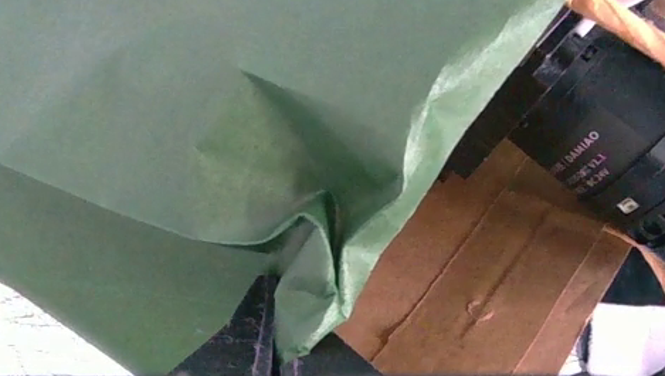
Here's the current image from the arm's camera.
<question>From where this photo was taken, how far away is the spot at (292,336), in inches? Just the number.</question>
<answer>3.9</answer>
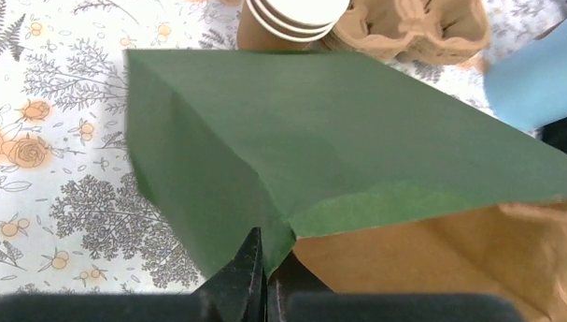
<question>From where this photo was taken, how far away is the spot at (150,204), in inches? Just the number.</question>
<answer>14.2</answer>
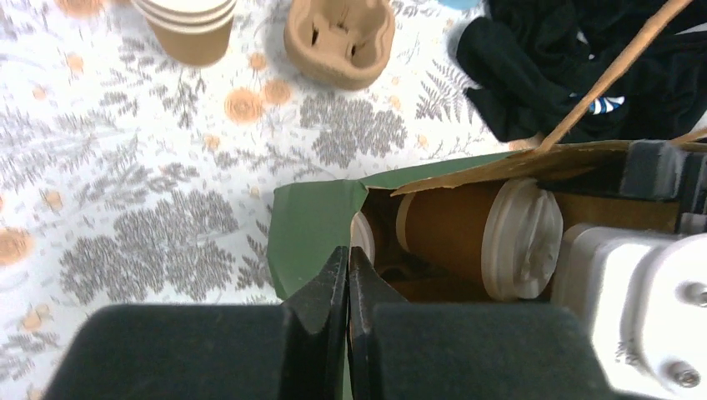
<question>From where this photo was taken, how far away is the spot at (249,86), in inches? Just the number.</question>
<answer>15.3</answer>
